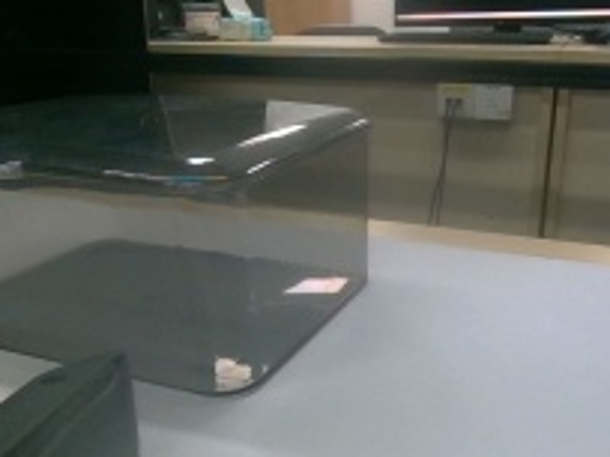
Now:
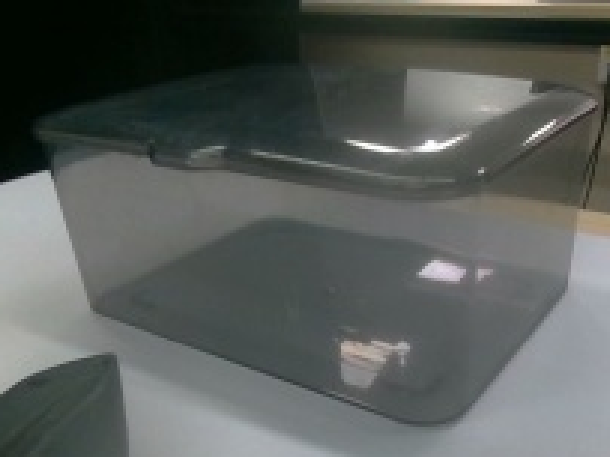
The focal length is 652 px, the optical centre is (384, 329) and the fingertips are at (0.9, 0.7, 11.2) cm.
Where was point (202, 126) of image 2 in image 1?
[6, 145]
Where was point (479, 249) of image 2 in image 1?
[267, 245]
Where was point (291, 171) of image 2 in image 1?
[84, 178]
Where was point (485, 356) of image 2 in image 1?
[281, 337]
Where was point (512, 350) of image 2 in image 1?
[310, 333]
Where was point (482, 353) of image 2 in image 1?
[277, 335]
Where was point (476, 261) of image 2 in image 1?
[267, 257]
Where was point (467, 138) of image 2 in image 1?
[245, 146]
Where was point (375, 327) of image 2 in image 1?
[186, 321]
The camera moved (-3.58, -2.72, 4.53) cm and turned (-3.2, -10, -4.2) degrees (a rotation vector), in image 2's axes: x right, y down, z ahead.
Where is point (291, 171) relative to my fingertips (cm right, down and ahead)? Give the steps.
Match in image 1: (84, 178)
Lens distortion: small
Without the rotation = (84, 178) rotated by (3.2, 10, 4.2) degrees = (222, 133)
Shift in x = 222 − 291 = -69 px
Pixels from centre = 222 − 384 = -162 px
Depth = (focal length × move right − pixels from centre × move ahead) / shift = (652 × (-3.58) − (-162) × 4.53) / (-69) = (-2334.16 − (-733.86)) / (-69) = -1600.3 / (-69) = 23.2 cm
Right of the camera = (x − centre x) × depth / focal length = (291 − 384) × 23.2 / 652 = -3.3 cm
Down from the camera = (y − centre y) × depth / focal length = (171 − 329) × 23.2 / 652 = -5.6 cm
From the fingertips = (right, down, depth) − fingertips = (-3.3, -5.6, 23.2) − (0.9, 0.7, 11.2) = (-4.2, -6.3, 12.0) cm
Between the fingers? no
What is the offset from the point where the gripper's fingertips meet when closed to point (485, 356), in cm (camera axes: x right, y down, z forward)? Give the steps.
Match in image 1: (281, 337)
Lens distortion: small
Without the rotation = (281, 337) rotated by (3.2, 10, 4.2) degrees = (397, 297)
Shift in x = 397 − 485 = -88 px
Pixels from centre = 397 − 384 = 13 px
Depth = (focal length × move right − pixels from centre × move ahead) / shift = (652 × (-3.58) − 13 × 4.53) / (-88) = (-2334.16 − 58.89) / (-88) = -2393.05 / (-88) = 27.2 cm
Right of the camera = (x − centre x) × depth / focal length = (485 − 384) × 27.2 / 652 = 4.2 cm
Down from the camera = (y − centre y) × depth / focal length = (356 − 329) × 27.2 / 652 = 1.1 cm
From the fingertips = (right, down, depth) − fingertips = (4.2, 1.1, 27.2) − (0.9, 0.7, 11.2) = (3.3, 0.4, 16.0) cm
Between the fingers? no
